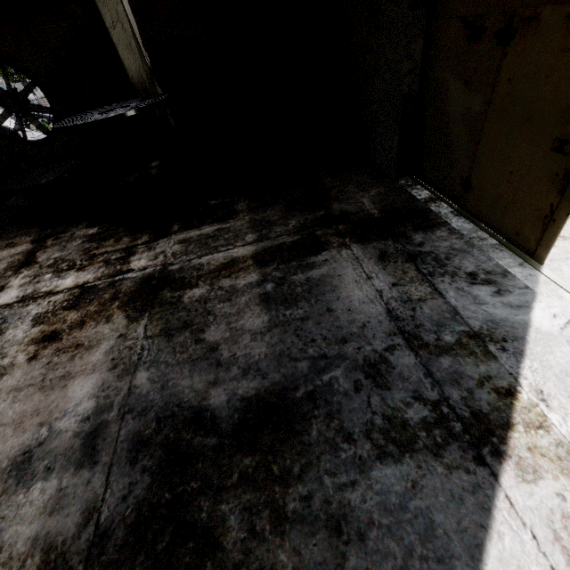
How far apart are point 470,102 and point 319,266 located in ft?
8.68

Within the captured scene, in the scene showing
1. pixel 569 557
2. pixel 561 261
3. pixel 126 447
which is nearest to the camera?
pixel 569 557

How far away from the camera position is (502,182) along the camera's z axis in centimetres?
324

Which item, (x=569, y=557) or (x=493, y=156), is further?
(x=493, y=156)

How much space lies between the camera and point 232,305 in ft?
11.3

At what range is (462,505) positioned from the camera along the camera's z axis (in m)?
1.76

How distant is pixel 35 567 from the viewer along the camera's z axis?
1.91 m

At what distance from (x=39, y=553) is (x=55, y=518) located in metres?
0.19

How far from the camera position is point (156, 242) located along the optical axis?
4.94 meters

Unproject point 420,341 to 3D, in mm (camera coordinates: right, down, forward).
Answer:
(1258, 524, 2641)

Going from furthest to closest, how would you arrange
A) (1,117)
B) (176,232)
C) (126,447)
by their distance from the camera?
(1,117) > (176,232) > (126,447)

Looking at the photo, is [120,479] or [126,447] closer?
[120,479]

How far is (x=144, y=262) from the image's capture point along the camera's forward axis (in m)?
4.54

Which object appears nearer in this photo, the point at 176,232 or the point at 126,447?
the point at 126,447

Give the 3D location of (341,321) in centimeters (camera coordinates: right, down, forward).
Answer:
(59, 39, 297)

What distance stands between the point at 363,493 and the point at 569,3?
3.99 m

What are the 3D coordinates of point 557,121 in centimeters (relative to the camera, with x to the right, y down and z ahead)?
(241, -145, 253)

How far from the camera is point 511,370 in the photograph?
2309 mm

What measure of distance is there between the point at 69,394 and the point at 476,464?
11.8ft

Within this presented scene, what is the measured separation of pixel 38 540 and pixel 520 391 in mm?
3691

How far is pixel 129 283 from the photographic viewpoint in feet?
13.7

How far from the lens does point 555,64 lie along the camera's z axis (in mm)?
2432

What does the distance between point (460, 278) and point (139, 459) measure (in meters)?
3.54
